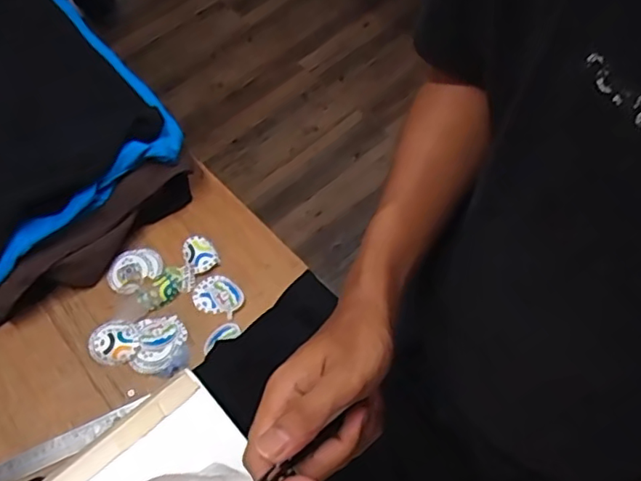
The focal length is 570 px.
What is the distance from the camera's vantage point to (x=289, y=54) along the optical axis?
210.1cm

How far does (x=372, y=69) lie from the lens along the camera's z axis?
2069 millimetres

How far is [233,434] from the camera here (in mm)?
524

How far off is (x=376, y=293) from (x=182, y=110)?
1.721 m

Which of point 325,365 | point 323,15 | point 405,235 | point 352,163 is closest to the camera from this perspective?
point 325,365

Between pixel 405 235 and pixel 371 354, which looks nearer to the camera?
pixel 371 354

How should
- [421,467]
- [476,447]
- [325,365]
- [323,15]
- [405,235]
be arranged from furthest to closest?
[323,15] → [421,467] → [476,447] → [405,235] → [325,365]

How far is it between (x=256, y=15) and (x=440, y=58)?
198.4 cm

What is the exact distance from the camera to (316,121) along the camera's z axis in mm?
1955

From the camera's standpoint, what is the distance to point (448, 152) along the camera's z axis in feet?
1.440

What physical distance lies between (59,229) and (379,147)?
1.303 metres

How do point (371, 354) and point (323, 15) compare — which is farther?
point (323, 15)

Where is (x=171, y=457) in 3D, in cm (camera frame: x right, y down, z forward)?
(-13.4, 19.6, 51.6)

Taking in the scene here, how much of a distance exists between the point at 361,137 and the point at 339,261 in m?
0.481

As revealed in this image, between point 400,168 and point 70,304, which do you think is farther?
point 70,304

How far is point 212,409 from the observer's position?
53.9 centimetres

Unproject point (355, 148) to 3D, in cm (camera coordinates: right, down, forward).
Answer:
(11.7, -30.5, 189.3)

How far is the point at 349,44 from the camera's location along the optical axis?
7.036 feet

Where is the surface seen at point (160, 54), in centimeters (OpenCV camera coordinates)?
(-59.7, -69.2, 212.7)

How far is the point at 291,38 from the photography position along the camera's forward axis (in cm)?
215.0

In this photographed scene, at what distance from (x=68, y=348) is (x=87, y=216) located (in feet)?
0.573

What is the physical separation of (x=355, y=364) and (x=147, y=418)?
0.289 m

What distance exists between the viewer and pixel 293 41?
7.034 ft
